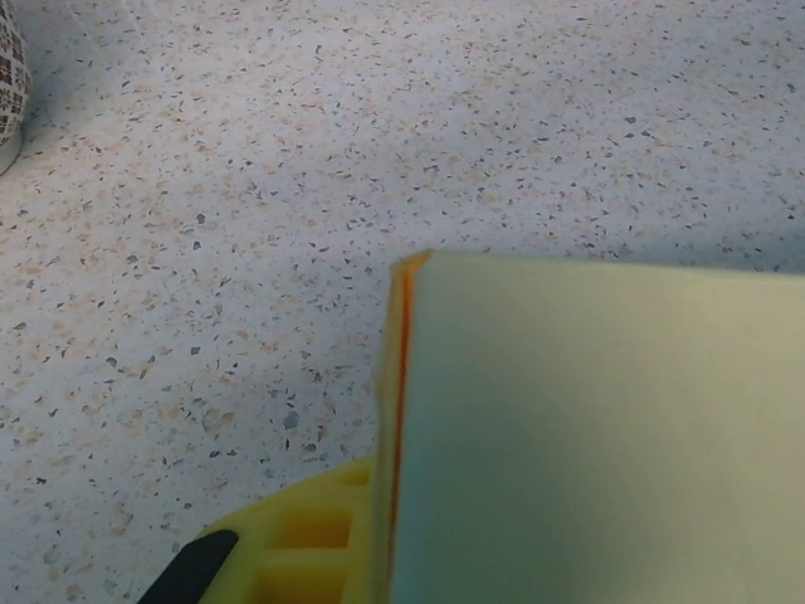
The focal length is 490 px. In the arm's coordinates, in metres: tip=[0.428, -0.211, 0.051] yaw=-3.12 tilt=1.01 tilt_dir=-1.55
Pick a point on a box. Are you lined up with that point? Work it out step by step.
Box: at (591, 441)
Going straight down, the gripper lands at: (409, 481)
Gap right in the image ≈ 0.017 m
Gap up in the image ≈ -0.006 m, ignoring height (the point only appears above the landing spot because of the viewpoint)
Image right, in the arm's axes = (cos(yaw), sin(yaw)) = (cos(-3.12), sin(-3.12)) = (-1.000, -0.022)
Image up, in the arm's axes = (-sin(yaw), cos(yaw)) = (0.022, -1.000)
Move = gap right · image right + gap up · image up = 0.017 · (-1.000, -0.022) + (-0.006) · (0.022, -1.000) = (-0.017, 0.006) m
New position = tip + move = (0.428, -0.211) + (-0.017, 0.006) = (0.411, -0.205) m
Length of the move = √((-0.017)² + 0.006²) = 0.018 m
Lined up (within 0.02 m)? 0.018 < 0.02, so yes
